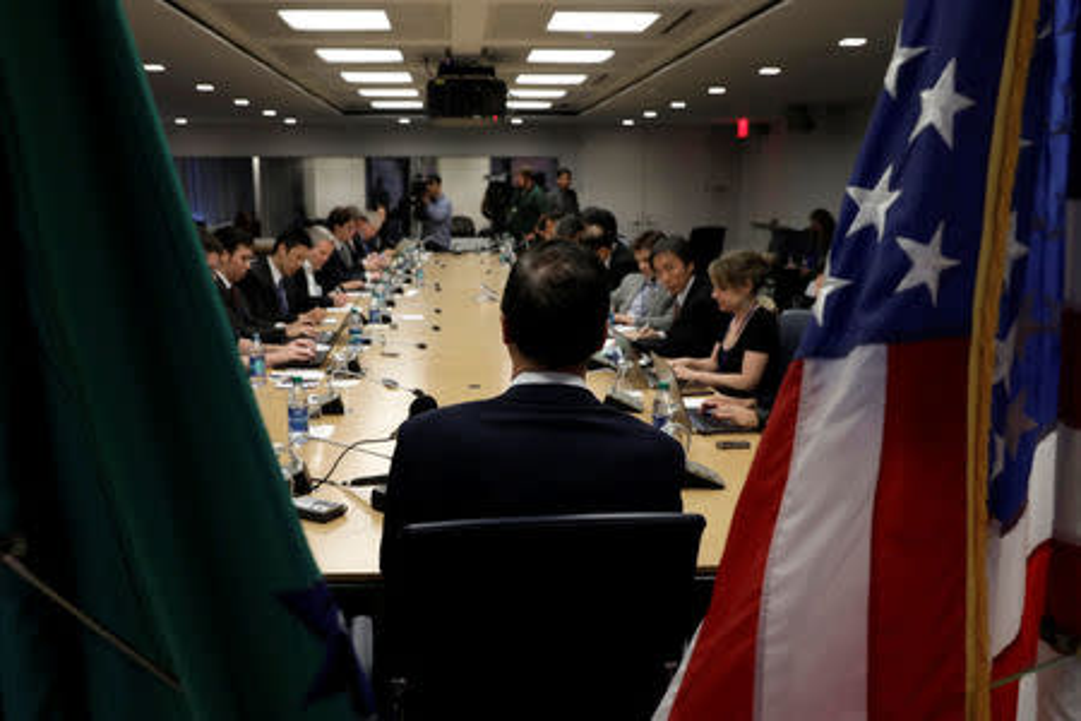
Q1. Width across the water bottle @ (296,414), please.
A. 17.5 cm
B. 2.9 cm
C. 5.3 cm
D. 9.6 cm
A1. C

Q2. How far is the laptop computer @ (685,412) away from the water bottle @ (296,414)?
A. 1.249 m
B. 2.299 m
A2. A

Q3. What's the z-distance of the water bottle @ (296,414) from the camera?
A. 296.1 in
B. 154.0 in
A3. B

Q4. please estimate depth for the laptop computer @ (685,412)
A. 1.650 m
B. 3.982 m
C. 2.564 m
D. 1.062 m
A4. B

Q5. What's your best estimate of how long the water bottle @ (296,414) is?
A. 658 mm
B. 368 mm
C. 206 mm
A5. C

